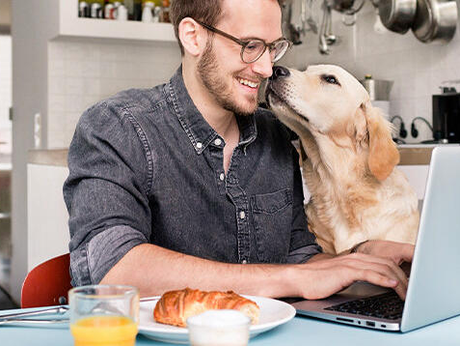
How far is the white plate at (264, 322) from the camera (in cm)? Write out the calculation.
Endpoints: (138, 323), (294, 316)
Real span ~ 18.5 cm
Apparent span = sqrt((294 - 138)**2 + (323 - 316)**2) = 156 px
Focal length ~ 740 px
Distance from the camera = focal length * real span / apparent span = 740 * 18.5 / 156 = 87.8 cm
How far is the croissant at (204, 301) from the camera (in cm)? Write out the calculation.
Endpoints: (154, 308), (260, 308)
Real span ~ 12.1 cm
Apparent span = 260 - 154 = 106 px
Distance from the camera = focal length * real span / apparent span = 740 * 12.1 / 106 = 84.5 cm
